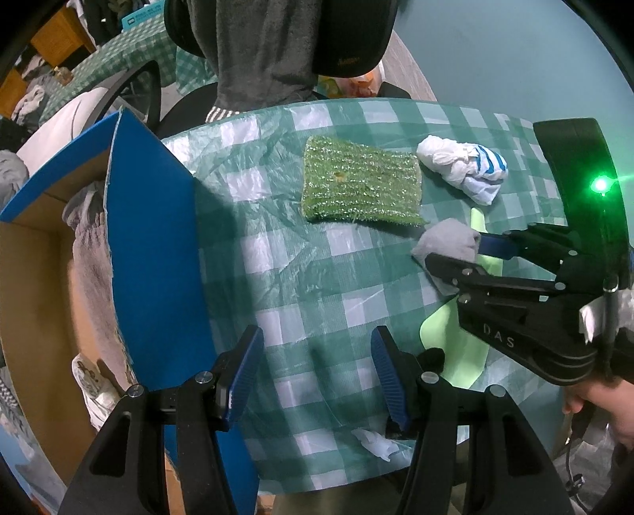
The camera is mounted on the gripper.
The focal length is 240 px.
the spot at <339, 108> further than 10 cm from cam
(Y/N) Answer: Y
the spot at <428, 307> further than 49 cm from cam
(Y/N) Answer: N
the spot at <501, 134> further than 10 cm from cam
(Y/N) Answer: Y
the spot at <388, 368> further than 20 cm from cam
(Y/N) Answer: N
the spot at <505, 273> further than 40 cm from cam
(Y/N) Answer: N
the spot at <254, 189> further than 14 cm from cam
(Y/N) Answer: Y
